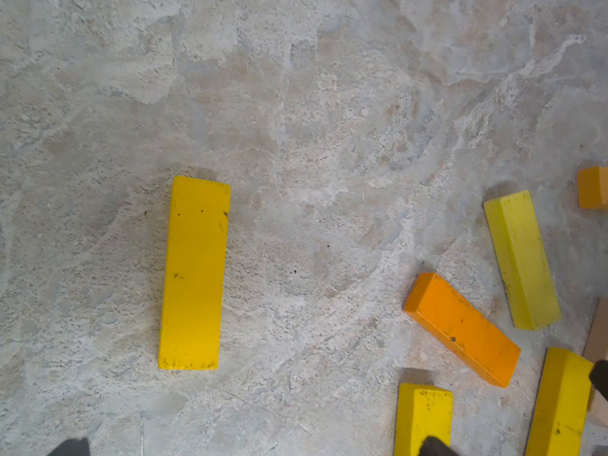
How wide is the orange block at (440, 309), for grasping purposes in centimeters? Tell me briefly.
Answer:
Around 3.0 centimetres across.
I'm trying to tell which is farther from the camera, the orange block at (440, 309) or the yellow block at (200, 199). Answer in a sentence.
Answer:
I think the orange block.
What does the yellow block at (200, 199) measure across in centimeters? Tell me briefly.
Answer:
Best guess: 2.8 centimetres.
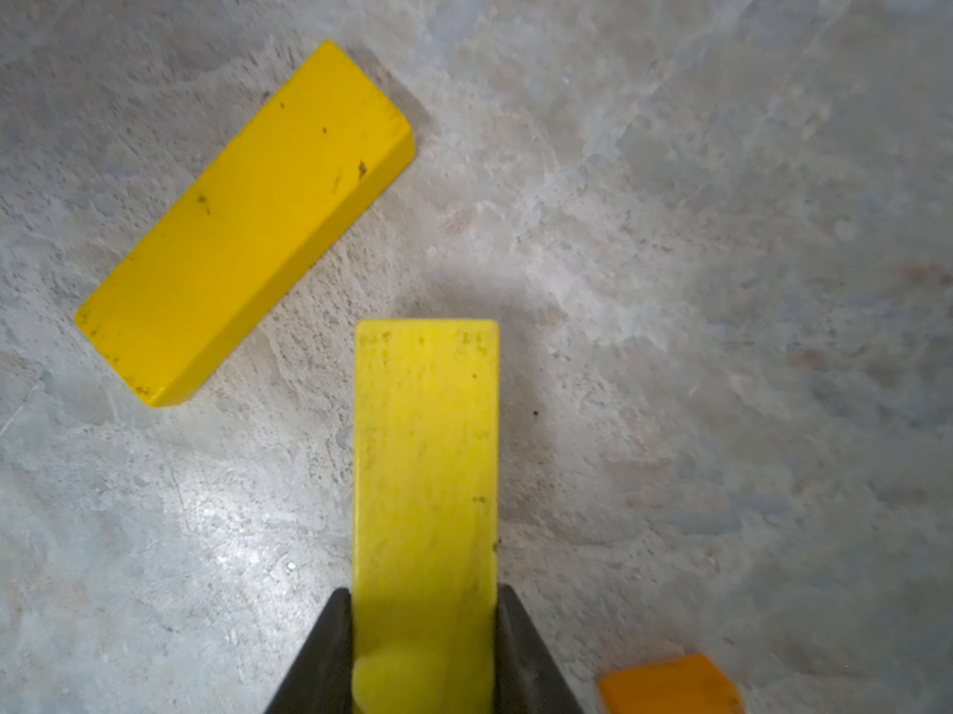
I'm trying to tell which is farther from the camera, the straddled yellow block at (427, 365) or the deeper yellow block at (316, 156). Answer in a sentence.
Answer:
I think the deeper yellow block.
